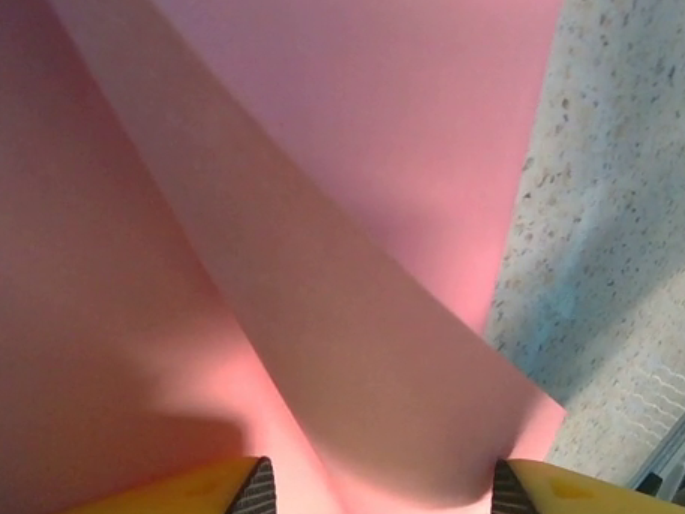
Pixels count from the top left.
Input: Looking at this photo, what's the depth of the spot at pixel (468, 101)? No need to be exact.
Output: About 0.10m.
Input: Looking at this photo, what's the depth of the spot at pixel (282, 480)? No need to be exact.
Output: About 0.10m.
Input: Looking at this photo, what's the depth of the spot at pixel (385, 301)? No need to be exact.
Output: About 0.08m.
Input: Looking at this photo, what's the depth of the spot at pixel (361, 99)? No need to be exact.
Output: About 0.08m.
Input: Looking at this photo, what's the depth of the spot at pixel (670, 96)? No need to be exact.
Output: About 0.16m.
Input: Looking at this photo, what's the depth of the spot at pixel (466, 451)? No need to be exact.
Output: About 0.10m.
